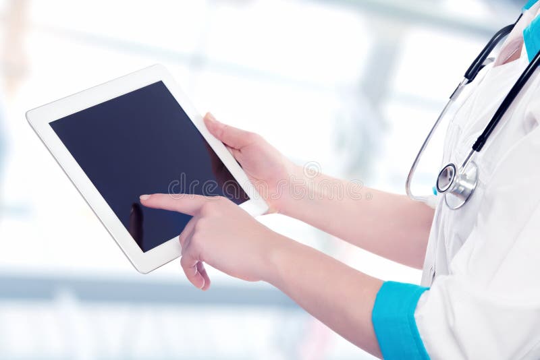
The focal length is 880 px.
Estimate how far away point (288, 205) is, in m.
1.253
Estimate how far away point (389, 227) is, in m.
1.229
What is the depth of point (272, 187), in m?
1.229
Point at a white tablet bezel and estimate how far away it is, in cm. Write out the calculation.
Position in the image: (89, 188)
Opposite edges: (61, 99), (259, 214)
Apparent size = sqrt((259 - 61)^2 + (214 - 99)^2) = 229 px
Real size ≈ 28.5 cm
Depth = focal length * real size / apparent size = 880 * 28.5 / 229 = 109.5 cm
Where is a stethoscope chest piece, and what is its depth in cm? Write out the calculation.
Position in the image: (457, 184)
Opposite edges: (446, 203), (471, 161)
Apparent size = sqrt((471 - 446)^2 + (203 - 161)^2) = 49 px
Real size ≈ 5.4 cm
Depth = focal length * real size / apparent size = 880 * 5.4 / 49 = 97.0 cm
